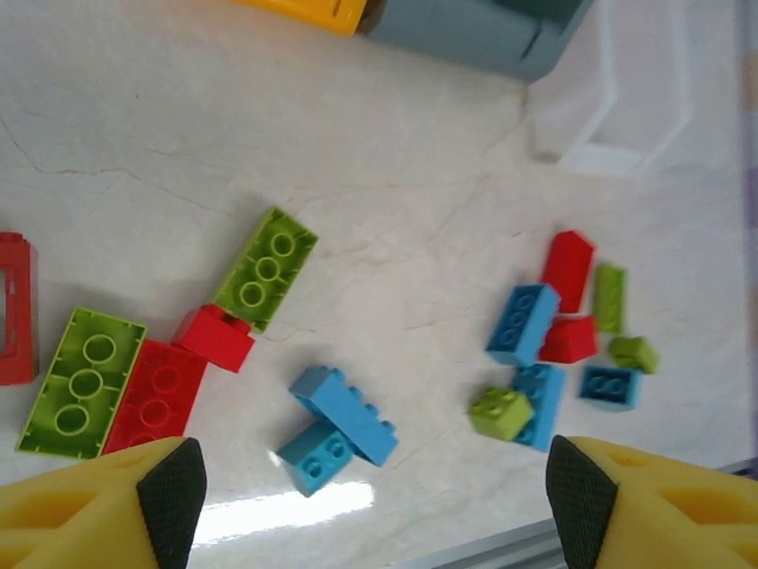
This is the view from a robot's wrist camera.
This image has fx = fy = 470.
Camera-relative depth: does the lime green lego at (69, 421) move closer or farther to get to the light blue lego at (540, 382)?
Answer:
Farther.
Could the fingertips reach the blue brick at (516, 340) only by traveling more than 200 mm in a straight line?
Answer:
Yes.
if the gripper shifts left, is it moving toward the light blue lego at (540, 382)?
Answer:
No.
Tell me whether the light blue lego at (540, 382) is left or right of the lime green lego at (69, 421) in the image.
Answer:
Right.
